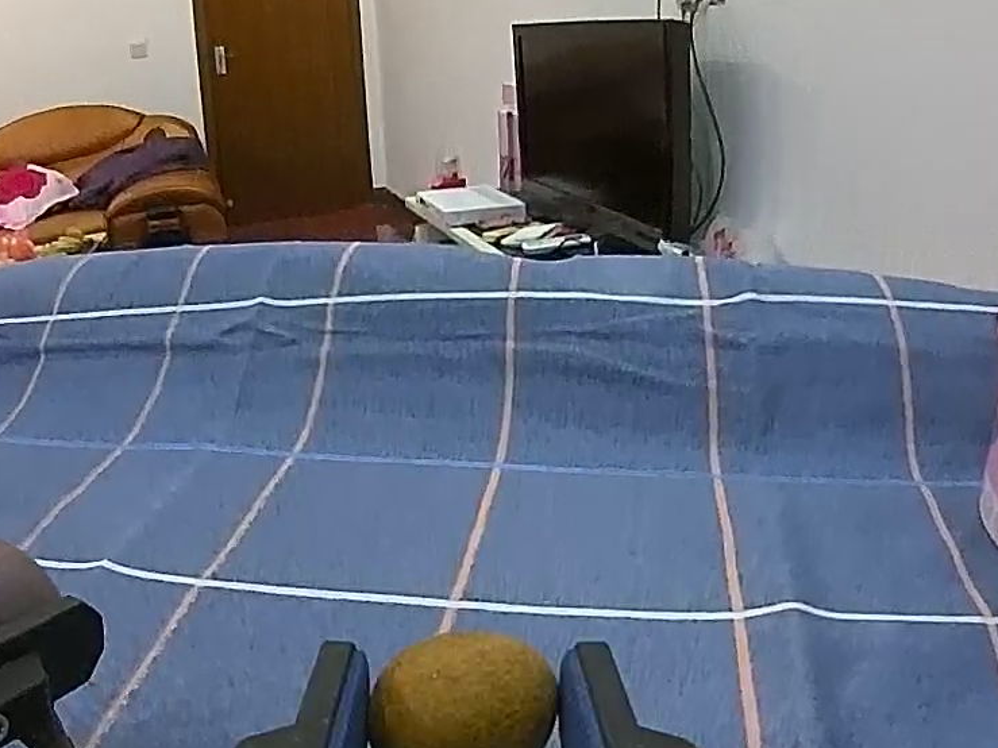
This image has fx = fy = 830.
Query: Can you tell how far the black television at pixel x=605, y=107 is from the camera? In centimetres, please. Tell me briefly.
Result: The distance between the lens and the black television at pixel x=605, y=107 is 165.5cm.
